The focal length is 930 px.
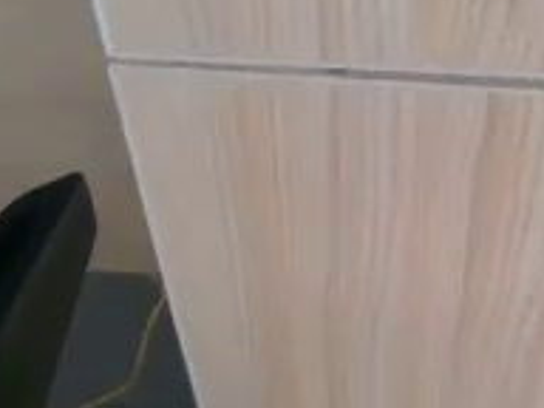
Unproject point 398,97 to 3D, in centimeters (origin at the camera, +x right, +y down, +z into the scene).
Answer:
(5.7, -4.7, 40.5)

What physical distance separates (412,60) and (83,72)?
793 millimetres

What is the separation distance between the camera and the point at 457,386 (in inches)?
23.58

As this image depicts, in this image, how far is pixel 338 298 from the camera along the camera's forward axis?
53.1 cm

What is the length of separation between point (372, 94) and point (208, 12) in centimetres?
7.9

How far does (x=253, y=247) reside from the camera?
0.50 metres

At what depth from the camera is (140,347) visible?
131.2 centimetres

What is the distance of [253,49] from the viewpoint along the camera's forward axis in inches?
15.48

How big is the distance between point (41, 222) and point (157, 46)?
293 mm

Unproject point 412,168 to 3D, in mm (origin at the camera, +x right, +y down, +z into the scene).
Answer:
(69, -17, 441)

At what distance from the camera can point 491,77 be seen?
391 mm

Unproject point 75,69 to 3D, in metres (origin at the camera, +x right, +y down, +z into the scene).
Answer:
(-0.225, -0.157, 1.128)

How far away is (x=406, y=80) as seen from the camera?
398mm

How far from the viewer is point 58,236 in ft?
0.38

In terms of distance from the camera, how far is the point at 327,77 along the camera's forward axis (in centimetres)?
40.1
